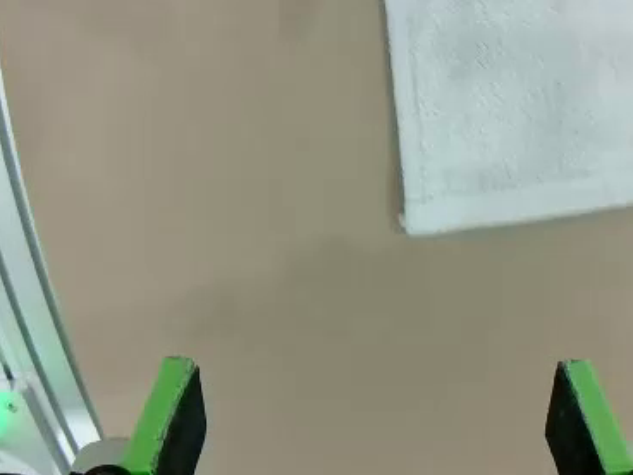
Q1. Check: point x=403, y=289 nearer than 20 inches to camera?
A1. Yes

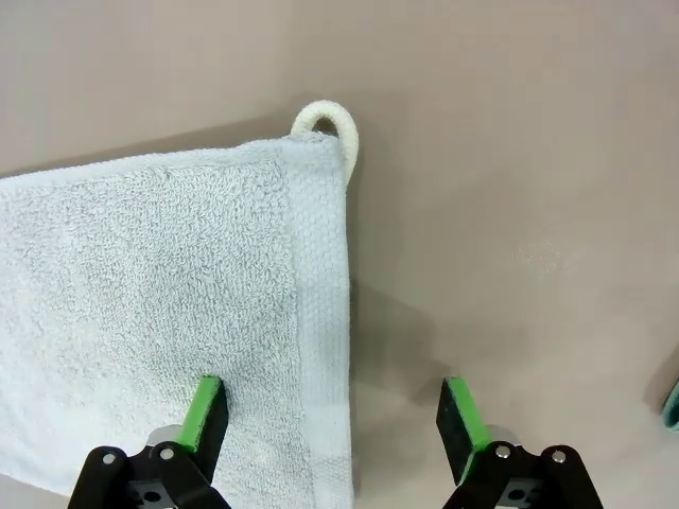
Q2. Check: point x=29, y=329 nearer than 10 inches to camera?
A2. Yes

